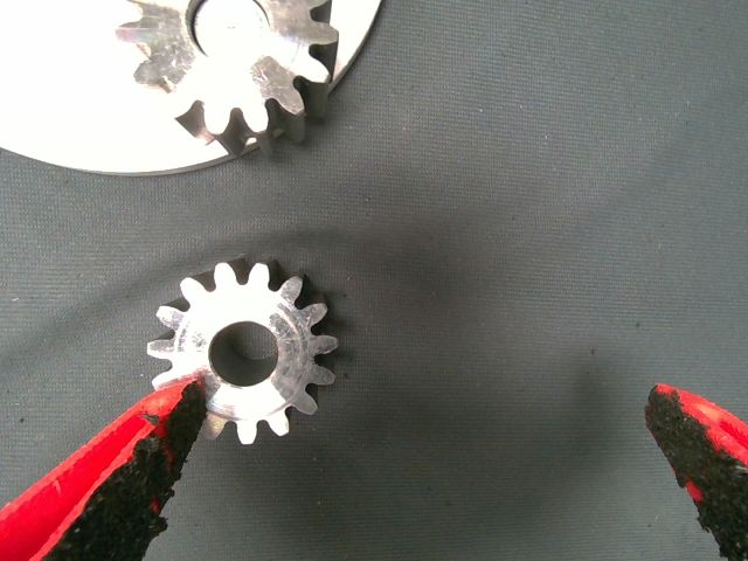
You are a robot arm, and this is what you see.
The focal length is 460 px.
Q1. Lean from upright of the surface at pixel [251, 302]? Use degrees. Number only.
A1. 81

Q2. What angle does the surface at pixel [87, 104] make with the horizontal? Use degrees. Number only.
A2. 6

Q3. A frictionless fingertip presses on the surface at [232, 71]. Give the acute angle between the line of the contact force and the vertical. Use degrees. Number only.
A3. 20

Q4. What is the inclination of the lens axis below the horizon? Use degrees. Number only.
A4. 80

